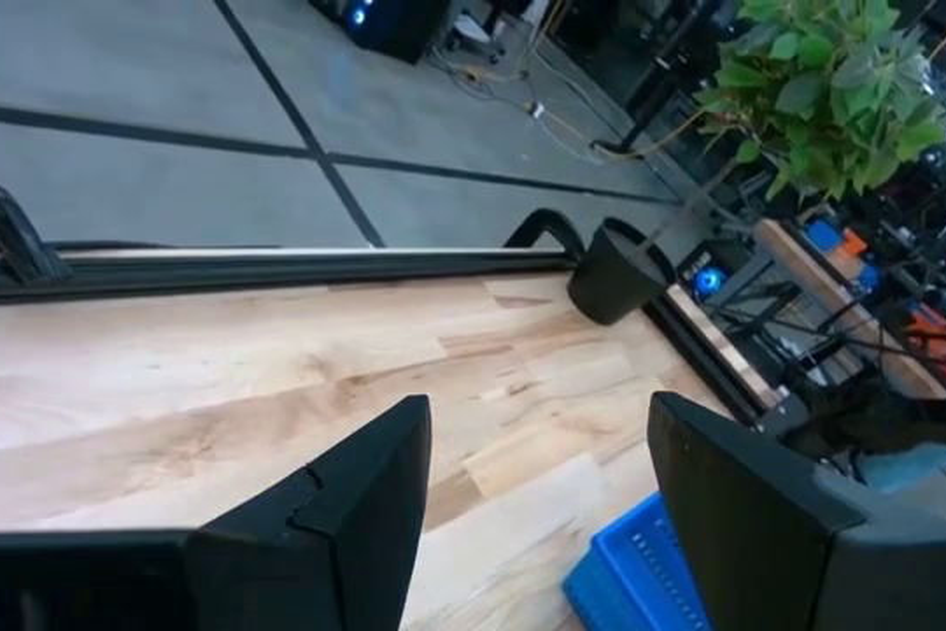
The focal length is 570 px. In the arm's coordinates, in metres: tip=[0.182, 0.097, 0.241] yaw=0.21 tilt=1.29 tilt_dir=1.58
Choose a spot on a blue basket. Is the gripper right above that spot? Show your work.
Blue basket: pixel (628, 586)
Going straight down, the gripper lands: below the image
Gap right in the image ≈ 0.224 m
Gap up in the image ≈ 0.102 m
Image right, in the arm's axes = (cos(yaw), sin(yaw)) = (cos(0.21), sin(0.21)) = (0.978, 0.208)
Image up, in the arm's axes = (-sin(yaw), cos(yaw)) = (-0.208, 0.978)
Move = gap right × image right + gap up × image up = 0.224 × (0.978, 0.208) + 0.102 × (-0.208, 0.978) = (0.198, 0.146) m
Target = tip + move = (0.182, 0.097) + (0.198, 0.146) = (0.380, 0.243) m
Length of the move = √(0.198² + 0.146²) = 0.246 m
Lined up (within 0.02 m)? 0.246 ≥ 0.02, so no
